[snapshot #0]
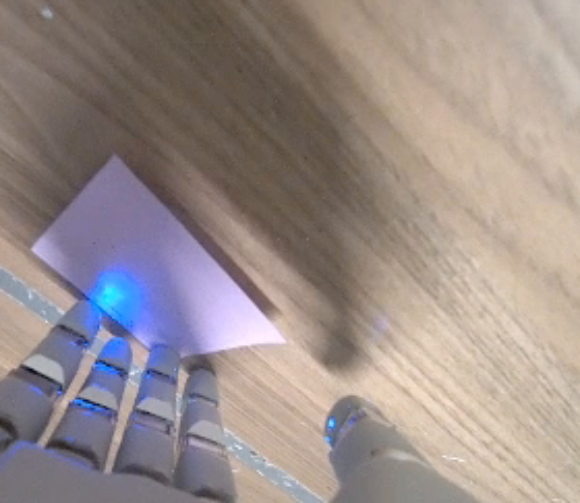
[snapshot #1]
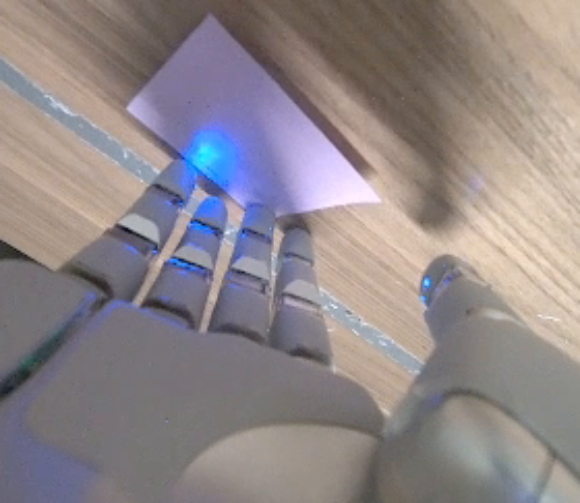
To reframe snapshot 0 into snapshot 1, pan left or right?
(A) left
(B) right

A

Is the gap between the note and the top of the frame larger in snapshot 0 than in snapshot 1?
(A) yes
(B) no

A

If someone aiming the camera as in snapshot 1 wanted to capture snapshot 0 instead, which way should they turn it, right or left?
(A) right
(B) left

A

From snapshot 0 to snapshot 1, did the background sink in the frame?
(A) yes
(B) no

B

